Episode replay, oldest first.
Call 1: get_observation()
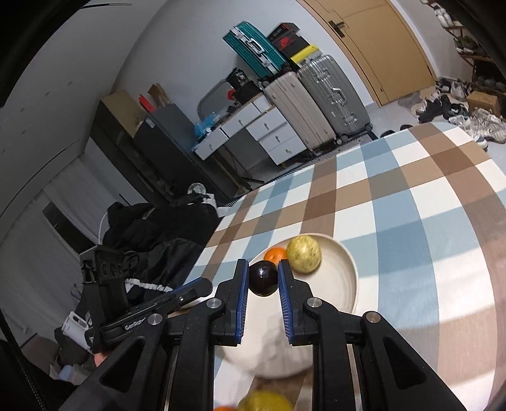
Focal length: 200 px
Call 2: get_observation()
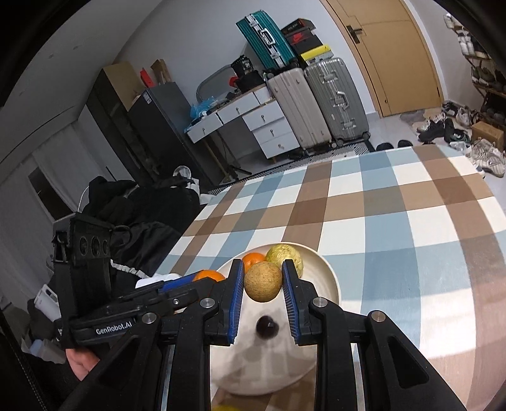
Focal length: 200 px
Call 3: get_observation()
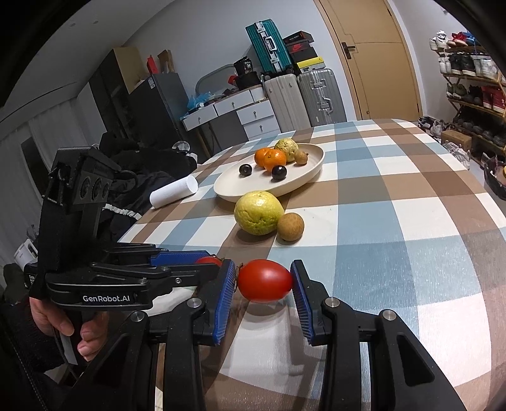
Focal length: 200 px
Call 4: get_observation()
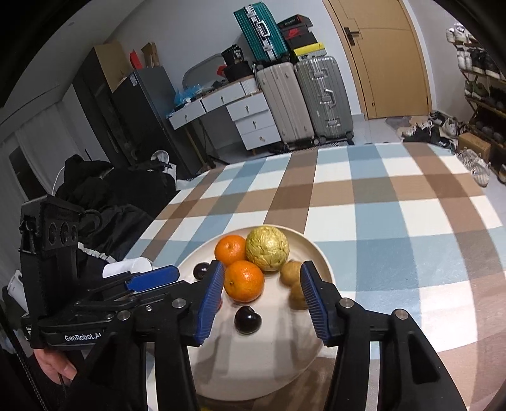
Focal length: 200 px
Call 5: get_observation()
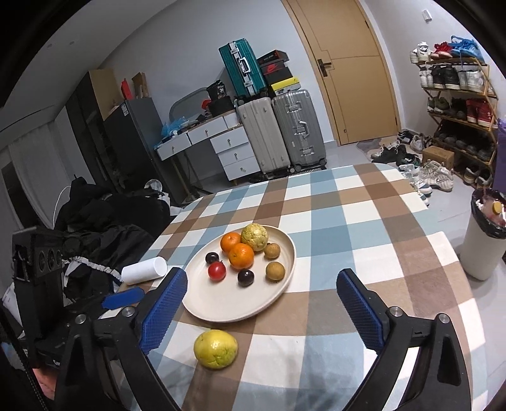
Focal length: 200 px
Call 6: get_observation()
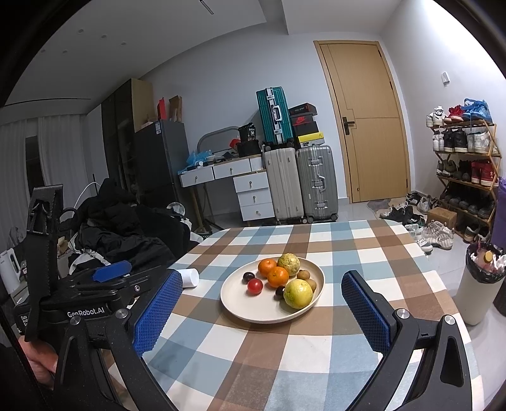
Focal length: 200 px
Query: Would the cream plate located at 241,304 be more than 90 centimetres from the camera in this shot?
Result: no
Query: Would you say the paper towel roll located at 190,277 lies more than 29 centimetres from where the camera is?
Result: yes
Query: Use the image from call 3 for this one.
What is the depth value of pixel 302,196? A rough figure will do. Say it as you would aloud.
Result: twenty-seven centimetres
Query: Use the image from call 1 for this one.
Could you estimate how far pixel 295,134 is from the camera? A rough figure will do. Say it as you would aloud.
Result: one hundred sixty-seven centimetres
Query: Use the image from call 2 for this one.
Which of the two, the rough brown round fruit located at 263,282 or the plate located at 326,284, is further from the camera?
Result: the plate
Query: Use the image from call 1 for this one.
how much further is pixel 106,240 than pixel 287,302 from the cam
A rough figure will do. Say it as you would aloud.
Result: sixty-five centimetres
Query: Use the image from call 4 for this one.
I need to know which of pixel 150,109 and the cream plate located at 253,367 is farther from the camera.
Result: pixel 150,109
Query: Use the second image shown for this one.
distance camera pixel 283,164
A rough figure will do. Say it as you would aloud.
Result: one hundred eighty-six centimetres
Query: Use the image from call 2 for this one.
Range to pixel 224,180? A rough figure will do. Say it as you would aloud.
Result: two hundred thirty-four centimetres
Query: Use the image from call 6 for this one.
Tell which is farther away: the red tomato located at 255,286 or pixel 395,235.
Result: pixel 395,235
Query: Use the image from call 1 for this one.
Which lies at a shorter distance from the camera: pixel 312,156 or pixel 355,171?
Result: pixel 355,171
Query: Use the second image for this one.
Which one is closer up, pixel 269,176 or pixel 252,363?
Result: pixel 252,363
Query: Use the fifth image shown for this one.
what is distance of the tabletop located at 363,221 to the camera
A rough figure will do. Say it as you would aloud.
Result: thirty-two centimetres
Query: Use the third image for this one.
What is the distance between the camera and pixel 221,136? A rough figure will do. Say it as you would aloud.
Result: two hundred forty centimetres
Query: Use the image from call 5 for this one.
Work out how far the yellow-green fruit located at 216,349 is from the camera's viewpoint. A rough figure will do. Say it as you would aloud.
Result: seventeen centimetres
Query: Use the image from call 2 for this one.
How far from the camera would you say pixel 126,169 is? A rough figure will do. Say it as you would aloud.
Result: two hundred fifty centimetres
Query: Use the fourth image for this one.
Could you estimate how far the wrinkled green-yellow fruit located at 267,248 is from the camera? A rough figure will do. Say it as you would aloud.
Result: nineteen centimetres
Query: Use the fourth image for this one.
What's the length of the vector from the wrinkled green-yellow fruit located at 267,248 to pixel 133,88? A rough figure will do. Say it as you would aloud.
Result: two hundred thirty-seven centimetres
